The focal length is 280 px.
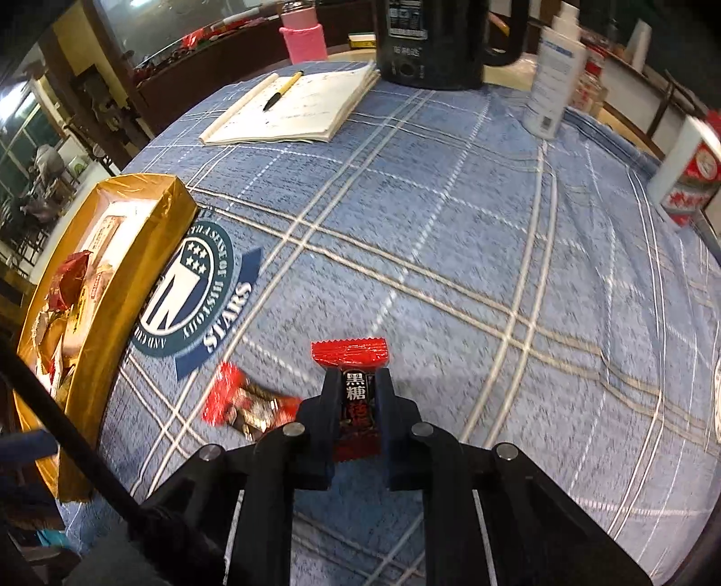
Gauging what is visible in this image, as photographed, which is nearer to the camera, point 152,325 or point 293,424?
point 293,424

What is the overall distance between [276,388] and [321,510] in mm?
72

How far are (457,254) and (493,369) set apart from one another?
0.242 ft

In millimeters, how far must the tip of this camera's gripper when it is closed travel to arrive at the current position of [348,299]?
51

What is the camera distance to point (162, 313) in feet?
0.56

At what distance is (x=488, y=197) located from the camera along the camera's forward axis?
181 millimetres

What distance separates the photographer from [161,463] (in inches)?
5.01

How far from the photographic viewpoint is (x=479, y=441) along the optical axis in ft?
0.40

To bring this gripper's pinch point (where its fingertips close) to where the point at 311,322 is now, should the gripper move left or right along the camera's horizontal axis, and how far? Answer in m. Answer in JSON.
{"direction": "left", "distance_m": 0.028}

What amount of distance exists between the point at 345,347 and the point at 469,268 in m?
0.09

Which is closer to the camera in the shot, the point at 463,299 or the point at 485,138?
the point at 463,299

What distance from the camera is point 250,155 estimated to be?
0.766 ft

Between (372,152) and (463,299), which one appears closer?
(463,299)

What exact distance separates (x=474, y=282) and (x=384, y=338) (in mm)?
64

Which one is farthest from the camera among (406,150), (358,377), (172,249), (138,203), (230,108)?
(230,108)

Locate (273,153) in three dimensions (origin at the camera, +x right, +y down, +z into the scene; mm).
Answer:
(-81, -146, 229)

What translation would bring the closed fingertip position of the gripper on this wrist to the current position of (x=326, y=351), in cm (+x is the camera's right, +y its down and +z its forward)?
(-1.6, -1.3, 0.5)

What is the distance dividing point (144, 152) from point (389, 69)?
0.40m

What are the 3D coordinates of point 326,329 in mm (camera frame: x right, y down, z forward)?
(-18, 14, 155)

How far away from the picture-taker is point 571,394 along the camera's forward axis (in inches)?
4.78

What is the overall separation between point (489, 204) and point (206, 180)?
0.26m

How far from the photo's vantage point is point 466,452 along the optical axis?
72 millimetres

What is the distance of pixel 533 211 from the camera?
17.3 cm

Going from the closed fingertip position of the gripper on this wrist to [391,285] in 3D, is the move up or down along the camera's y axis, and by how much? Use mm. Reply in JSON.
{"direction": "up", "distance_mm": 48}

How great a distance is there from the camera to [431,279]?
0.523ft

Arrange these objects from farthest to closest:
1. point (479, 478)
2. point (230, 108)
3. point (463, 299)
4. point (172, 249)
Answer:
point (230, 108)
point (172, 249)
point (463, 299)
point (479, 478)

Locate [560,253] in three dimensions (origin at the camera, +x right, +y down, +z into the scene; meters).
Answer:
(0.145, -0.037, 0.157)
